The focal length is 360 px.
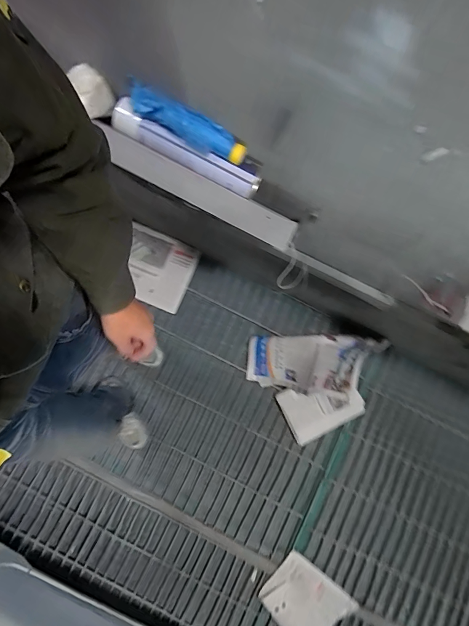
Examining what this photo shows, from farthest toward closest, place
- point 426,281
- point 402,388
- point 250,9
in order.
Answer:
point 402,388, point 426,281, point 250,9

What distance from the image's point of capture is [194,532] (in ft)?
4.22

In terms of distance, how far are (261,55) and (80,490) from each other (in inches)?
55.45

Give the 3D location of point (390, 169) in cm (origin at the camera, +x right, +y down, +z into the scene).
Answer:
(23.0, -21.1, 53.1)

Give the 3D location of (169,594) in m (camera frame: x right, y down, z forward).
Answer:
(-0.223, 0.968, 1.238)

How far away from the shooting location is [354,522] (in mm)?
1311

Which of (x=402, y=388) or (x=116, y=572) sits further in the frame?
(x=402, y=388)

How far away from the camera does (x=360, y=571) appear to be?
1.27 meters

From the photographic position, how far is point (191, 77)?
53.5 cm

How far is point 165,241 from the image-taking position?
1.43 meters

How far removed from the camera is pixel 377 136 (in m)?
0.49

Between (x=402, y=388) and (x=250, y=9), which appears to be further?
(x=402, y=388)

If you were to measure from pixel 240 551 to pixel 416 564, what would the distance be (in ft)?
2.07

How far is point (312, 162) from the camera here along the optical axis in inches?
23.60

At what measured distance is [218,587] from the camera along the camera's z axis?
4.081 ft

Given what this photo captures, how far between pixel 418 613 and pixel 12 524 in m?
1.45

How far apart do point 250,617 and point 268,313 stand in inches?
41.38

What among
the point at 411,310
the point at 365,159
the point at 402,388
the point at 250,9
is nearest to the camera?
the point at 250,9

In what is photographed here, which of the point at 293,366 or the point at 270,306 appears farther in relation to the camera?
the point at 270,306

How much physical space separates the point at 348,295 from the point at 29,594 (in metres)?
1.15

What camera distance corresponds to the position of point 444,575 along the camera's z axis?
128.7cm

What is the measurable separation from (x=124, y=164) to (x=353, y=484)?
4.260 ft

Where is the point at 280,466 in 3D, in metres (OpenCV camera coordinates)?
(0.169, 0.567, 1.330)
